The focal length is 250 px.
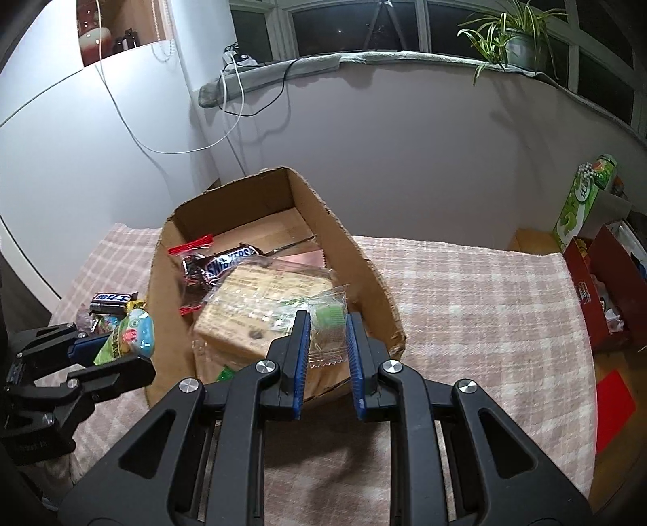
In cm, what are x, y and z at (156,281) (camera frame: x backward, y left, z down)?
(-19.3, 15.7, 2.4)

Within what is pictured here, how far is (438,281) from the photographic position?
8.65 inches

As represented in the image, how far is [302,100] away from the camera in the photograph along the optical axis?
1.720ft

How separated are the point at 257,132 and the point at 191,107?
0.24 meters

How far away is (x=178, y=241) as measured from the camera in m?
0.27

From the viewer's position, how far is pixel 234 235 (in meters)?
0.31

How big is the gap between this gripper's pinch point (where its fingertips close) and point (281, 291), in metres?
0.07

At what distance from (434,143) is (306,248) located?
44.9cm

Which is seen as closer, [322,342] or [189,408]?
[189,408]

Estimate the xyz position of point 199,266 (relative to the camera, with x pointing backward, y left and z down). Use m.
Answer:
(-0.219, 0.122, 0.011)

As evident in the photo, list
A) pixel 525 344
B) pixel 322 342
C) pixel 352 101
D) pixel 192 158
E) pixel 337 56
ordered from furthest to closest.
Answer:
pixel 192 158 > pixel 352 101 > pixel 337 56 > pixel 525 344 > pixel 322 342

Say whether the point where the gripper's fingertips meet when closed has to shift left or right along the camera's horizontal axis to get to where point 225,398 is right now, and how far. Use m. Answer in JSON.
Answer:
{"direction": "left", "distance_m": 0.034}

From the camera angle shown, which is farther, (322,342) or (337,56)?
(337,56)

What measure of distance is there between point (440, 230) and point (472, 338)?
0.57 metres

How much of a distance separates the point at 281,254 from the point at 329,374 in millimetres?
144

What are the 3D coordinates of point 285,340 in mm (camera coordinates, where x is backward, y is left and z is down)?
(-98, 16, 35)

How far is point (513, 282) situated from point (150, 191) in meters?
0.74

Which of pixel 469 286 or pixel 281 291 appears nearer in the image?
pixel 281 291

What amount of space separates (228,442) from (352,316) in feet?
0.27

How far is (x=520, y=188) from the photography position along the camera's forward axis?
19.63 inches

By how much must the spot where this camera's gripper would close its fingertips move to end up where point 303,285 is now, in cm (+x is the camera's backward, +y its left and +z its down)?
(-5.6, 1.7, -1.4)

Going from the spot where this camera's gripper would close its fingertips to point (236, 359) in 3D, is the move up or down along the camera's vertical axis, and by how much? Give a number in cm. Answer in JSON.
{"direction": "down", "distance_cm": 4.5}

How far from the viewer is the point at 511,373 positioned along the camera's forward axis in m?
0.14

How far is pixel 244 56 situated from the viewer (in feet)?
1.98

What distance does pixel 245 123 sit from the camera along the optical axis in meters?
0.60

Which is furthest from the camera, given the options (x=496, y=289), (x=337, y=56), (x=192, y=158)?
(x=192, y=158)

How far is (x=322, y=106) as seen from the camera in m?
0.52
